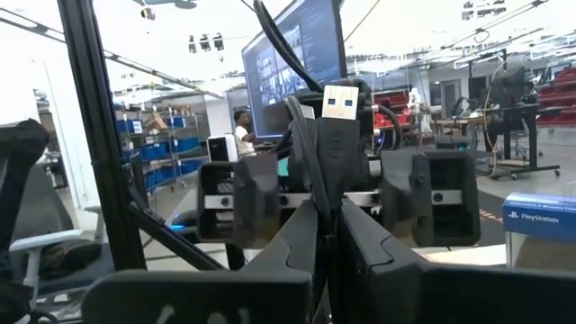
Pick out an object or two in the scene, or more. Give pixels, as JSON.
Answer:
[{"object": "black cable", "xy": [317, 171]}]

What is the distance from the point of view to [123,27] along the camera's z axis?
154.96 inches

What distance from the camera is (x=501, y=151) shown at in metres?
4.263

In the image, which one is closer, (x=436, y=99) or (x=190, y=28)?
(x=190, y=28)

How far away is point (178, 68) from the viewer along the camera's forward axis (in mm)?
4583

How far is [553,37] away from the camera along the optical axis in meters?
4.320

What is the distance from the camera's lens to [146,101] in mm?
4639

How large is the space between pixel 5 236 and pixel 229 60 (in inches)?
181.91

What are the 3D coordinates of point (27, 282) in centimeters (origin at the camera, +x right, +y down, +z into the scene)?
(-112.8, 50.7, 122.8)

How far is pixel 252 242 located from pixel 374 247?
8.9 cm

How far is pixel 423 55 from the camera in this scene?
472.4 cm

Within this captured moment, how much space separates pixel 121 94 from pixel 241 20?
2.216 m

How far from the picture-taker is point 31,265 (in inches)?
48.83

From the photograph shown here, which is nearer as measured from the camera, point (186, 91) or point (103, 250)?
point (103, 250)

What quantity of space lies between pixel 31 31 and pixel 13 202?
13.374 ft

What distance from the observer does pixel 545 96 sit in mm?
4289

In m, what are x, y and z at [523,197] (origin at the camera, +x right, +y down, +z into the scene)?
(0.320, 0.047, 0.397)

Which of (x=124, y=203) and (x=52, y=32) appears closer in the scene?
(x=124, y=203)
